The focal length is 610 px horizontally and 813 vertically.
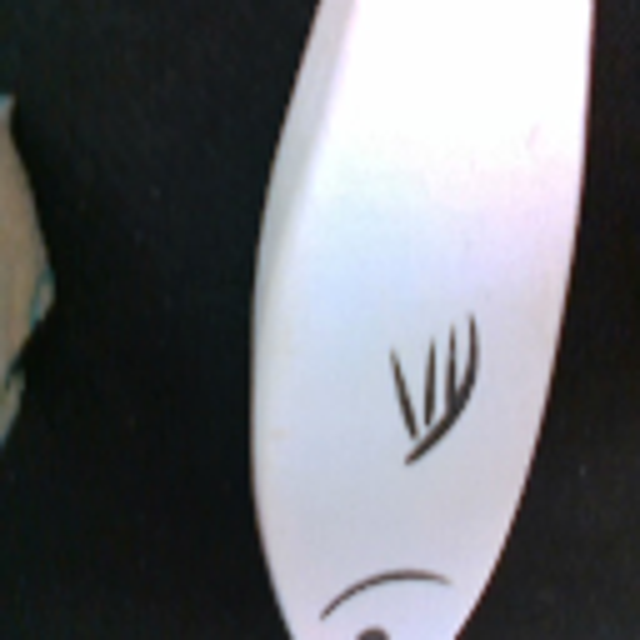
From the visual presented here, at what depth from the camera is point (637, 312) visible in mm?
91

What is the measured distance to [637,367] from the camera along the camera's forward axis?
3.69 inches

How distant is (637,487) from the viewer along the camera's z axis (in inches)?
3.98

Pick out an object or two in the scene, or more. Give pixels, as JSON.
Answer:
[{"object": "white fish", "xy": [427, 302]}, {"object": "dark counter", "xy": [152, 502]}]

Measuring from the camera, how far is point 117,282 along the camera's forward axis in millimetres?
89
